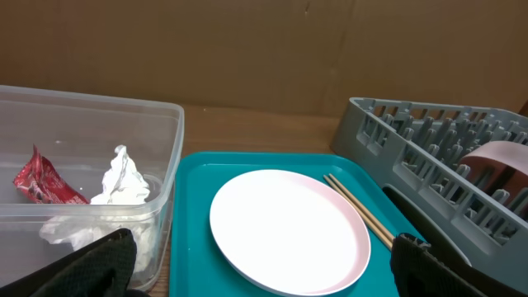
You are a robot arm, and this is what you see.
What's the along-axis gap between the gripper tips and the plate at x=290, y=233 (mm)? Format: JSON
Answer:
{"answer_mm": 169}
